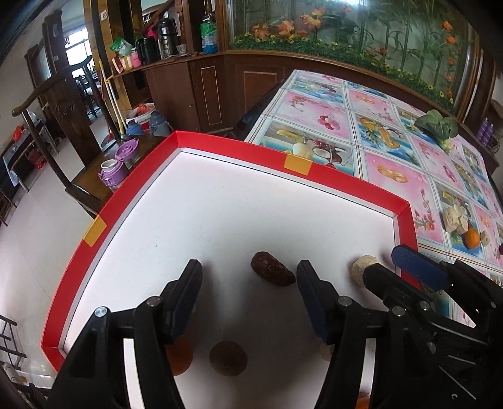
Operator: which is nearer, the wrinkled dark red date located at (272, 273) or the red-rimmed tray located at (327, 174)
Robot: wrinkled dark red date
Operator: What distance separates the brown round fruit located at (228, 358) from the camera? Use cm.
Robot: 8.5
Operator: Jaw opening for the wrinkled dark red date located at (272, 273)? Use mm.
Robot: 15
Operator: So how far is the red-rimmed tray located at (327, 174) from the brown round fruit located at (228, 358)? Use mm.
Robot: 163
